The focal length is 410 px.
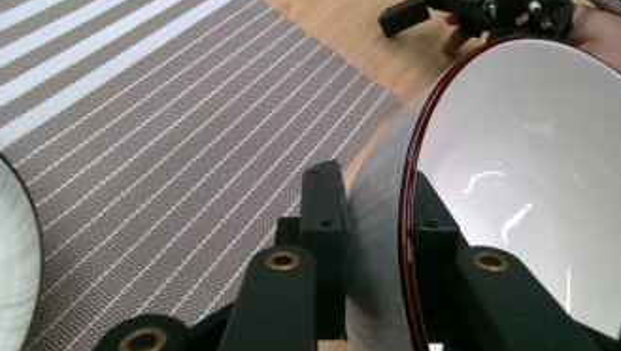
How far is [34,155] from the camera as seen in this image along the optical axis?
0.224 metres

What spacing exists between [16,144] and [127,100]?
2.46 inches

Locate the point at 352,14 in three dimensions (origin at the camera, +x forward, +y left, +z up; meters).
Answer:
(0.349, -0.036, 0.139)

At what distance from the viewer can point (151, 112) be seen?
0.837 ft

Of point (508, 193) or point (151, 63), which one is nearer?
point (508, 193)

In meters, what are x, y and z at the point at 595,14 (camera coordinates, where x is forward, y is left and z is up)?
(0.279, -0.201, 0.114)

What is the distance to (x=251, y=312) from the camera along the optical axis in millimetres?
59

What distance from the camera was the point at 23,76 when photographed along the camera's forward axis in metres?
0.243

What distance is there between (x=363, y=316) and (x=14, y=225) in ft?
0.599

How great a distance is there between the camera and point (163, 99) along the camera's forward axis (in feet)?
0.858

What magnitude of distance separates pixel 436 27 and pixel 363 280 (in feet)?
1.146

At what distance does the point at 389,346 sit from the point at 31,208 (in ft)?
0.580

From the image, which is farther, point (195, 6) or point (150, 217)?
point (195, 6)

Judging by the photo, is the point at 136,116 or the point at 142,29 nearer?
the point at 136,116

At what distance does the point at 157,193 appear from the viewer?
0.233 metres

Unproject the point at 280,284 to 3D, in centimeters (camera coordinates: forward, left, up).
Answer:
(6.4, 0.5, -1.7)

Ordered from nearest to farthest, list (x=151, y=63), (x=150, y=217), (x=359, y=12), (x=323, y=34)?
(x=150, y=217) → (x=151, y=63) → (x=323, y=34) → (x=359, y=12)

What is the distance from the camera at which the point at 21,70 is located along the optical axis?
0.803 feet

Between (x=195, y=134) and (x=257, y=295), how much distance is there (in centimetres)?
20.9

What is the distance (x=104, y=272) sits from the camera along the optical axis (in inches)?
8.15

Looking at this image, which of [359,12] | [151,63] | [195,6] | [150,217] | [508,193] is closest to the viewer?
[508,193]

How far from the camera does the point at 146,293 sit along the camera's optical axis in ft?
0.682

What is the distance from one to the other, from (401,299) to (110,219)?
19.5 cm
